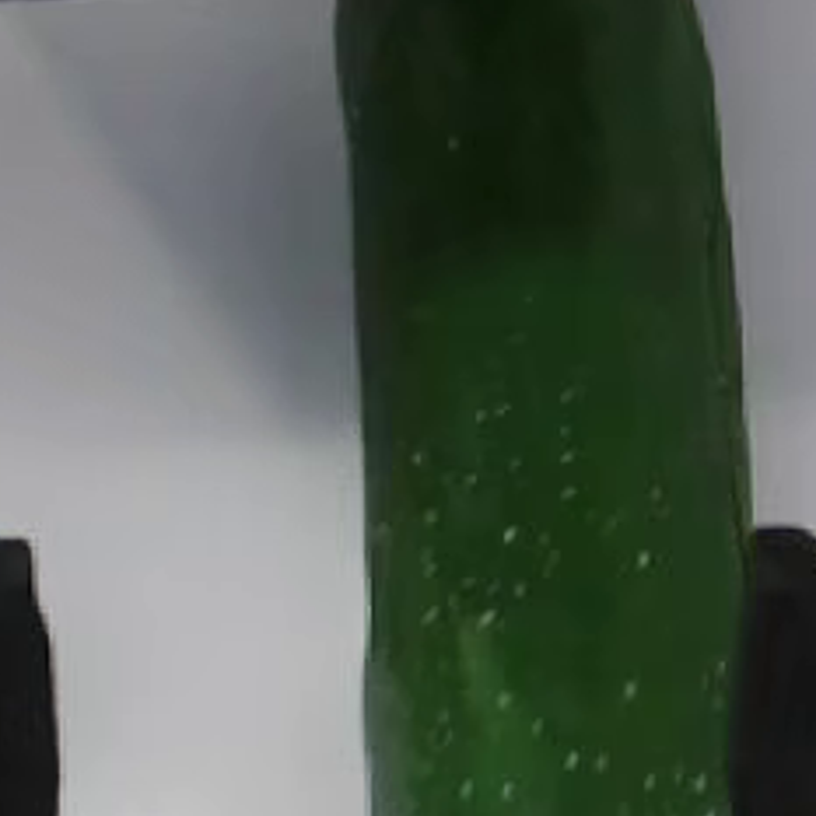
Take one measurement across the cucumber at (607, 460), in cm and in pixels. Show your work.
Actual span ≈ 4.6 cm
Edge pixels: (365, 471), (747, 455)
Span in the image = √((747 − 365)² + (471 − 455)²) = 382 px
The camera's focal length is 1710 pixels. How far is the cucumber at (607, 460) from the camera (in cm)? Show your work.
Depth = focal length × actual span / span in the image = 1710 × 4.6 / 382 = 20.6 cm
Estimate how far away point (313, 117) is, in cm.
23.8
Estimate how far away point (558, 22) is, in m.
0.200
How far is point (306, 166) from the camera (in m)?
0.237
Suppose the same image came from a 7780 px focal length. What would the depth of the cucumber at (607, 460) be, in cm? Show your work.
Depth = focal length × actual span / span in the image = 7780 × 4.6 / 382 = 93.7 cm
